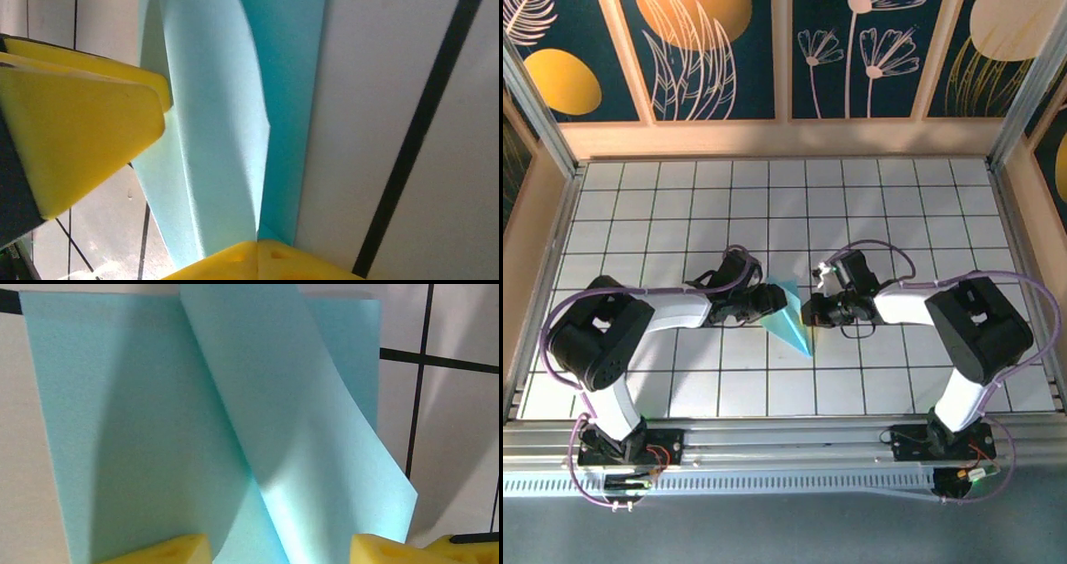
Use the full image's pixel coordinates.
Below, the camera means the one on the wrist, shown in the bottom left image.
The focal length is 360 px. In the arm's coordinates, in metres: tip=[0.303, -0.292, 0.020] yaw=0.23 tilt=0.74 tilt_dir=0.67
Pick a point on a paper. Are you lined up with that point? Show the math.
Paper: pixel (210, 426)
Spot straight below the gripper: (251, 533)
Offset right in the image ~ -0.012 m
Offset up in the image ~ 0.033 m
Image right, in the arm's axes = (cos(yaw), sin(yaw)) = (cos(0.23), sin(0.23)) = (0.974, 0.228)
Image up, in the arm's axes = (-sin(yaw), cos(yaw)) = (-0.228, 0.974)
Move = offset right * image right + offset up * image up = -0.012 * (0.974, 0.228) + 0.033 * (-0.228, 0.974) = (-0.019, 0.029) m
Goal = tip + move = (0.303, -0.292) + (-0.019, 0.029) = (0.284, -0.263) m
Distance to move = sqrt((-0.019)**2 + 0.029**2) = 0.035 m
Lined up (within 0.02 m)? 0.035 >= 0.02, so no
